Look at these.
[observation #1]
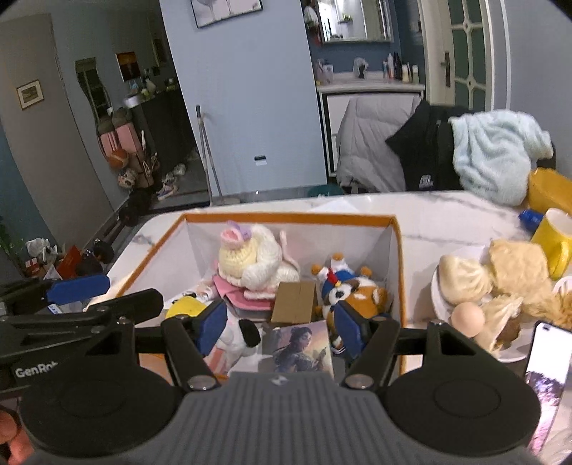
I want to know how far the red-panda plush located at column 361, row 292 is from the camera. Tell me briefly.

Around 26 centimetres.

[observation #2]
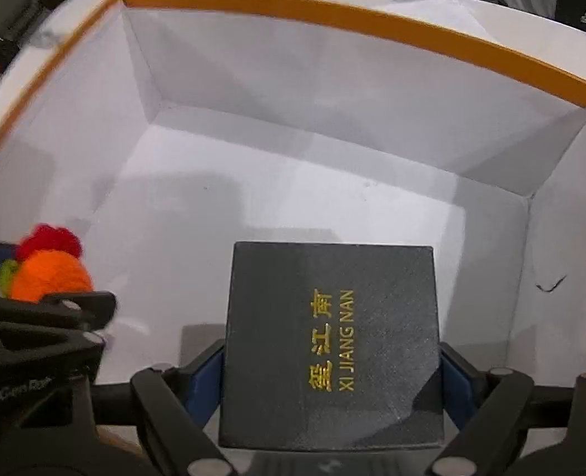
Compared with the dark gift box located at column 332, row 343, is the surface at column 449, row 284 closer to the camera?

No.

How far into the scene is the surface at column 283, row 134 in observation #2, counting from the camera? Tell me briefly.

It's 30 centimetres away.

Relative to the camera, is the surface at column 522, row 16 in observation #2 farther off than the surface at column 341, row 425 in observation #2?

Yes.

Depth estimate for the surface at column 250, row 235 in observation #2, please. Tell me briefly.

27 centimetres from the camera.

